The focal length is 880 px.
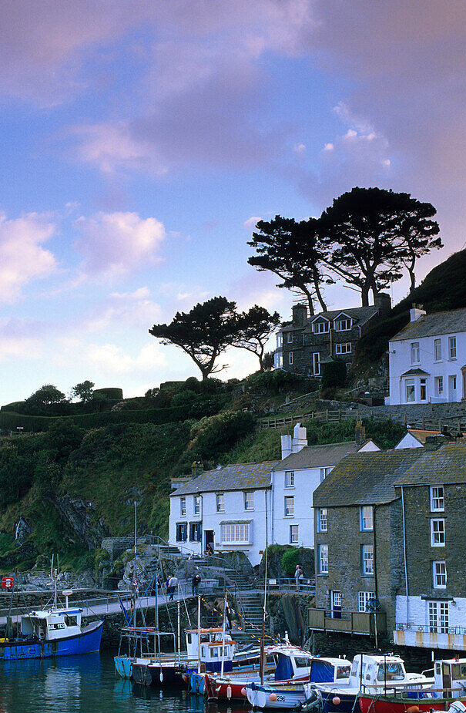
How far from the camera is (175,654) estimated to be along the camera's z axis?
1762 inches

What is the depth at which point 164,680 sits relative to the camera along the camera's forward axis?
41.7 metres

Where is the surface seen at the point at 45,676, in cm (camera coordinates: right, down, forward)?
(-994, 1699, 4648)

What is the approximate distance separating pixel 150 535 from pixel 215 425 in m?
12.3

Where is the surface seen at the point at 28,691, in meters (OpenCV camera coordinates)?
(-9.66, 15.81, 41.27)

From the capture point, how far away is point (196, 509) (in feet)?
210

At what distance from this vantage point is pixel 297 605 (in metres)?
46.7

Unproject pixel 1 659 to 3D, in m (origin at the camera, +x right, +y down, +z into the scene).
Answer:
(-14.06, 18.36, 53.09)

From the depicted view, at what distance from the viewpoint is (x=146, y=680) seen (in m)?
42.0

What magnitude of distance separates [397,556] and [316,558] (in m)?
5.93

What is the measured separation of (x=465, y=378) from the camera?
2590 inches

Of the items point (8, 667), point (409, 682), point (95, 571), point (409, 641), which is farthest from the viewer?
point (95, 571)

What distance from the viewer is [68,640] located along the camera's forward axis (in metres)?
53.8

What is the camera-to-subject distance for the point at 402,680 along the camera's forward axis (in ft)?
107

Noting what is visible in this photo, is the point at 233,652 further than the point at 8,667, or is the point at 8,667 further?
the point at 8,667

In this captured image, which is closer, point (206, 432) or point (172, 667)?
point (172, 667)

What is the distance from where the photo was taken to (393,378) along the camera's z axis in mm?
71000

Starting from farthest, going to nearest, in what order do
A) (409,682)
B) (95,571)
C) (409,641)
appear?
(95,571)
(409,641)
(409,682)

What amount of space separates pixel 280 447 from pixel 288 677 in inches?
1257

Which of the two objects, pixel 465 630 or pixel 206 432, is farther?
pixel 206 432

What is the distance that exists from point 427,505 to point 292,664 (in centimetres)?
958

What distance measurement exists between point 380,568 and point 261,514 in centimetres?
1799

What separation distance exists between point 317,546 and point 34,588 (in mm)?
26029
